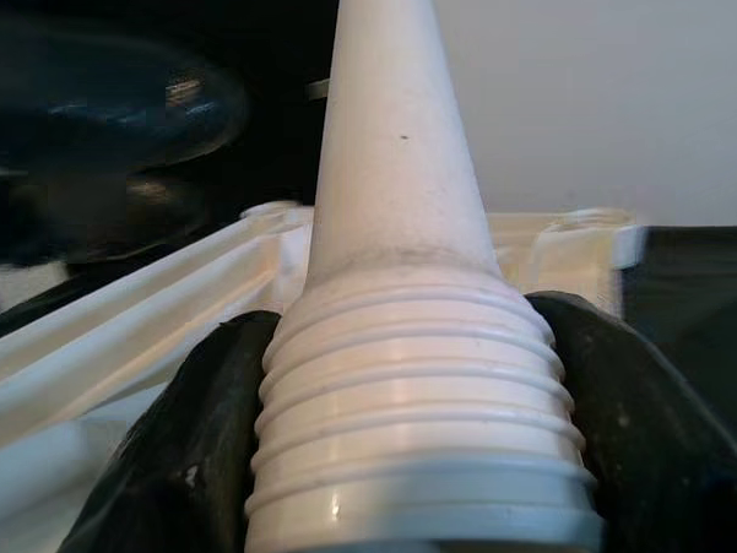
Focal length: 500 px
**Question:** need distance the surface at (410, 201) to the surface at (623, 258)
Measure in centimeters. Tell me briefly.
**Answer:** Close to 34.7cm.

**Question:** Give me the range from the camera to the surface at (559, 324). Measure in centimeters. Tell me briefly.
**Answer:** Around 7.5cm.

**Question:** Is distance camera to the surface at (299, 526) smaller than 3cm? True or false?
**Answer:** False.

